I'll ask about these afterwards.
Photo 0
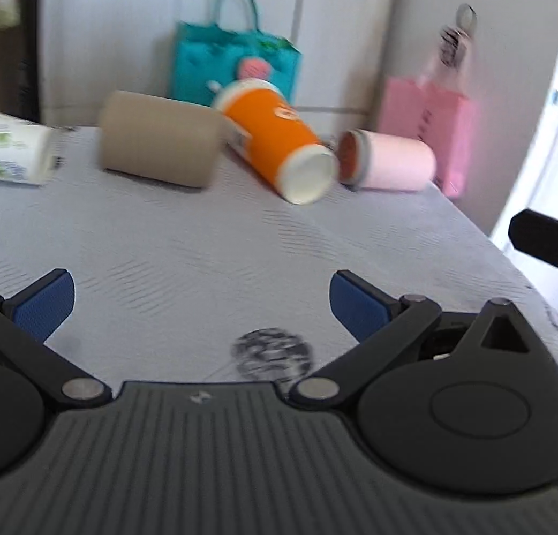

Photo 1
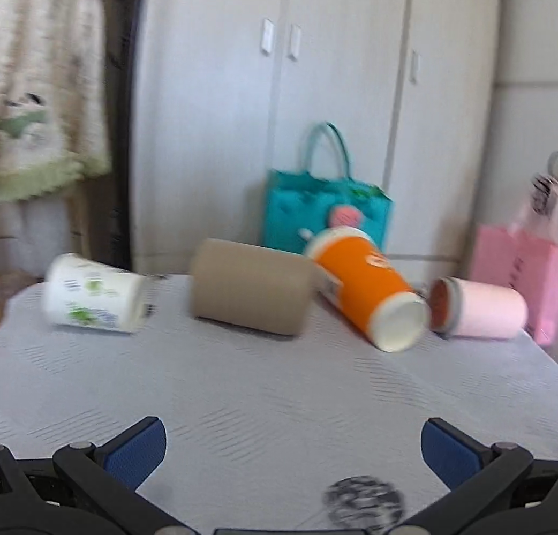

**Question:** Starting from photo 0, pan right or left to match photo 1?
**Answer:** left

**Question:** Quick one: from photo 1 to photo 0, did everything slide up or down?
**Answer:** up

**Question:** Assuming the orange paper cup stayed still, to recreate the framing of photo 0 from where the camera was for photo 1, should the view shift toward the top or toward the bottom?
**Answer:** toward the bottom

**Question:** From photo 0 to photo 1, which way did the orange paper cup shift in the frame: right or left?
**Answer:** right

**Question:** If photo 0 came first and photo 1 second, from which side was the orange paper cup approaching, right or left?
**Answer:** left

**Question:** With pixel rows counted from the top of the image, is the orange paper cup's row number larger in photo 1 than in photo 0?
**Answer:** yes

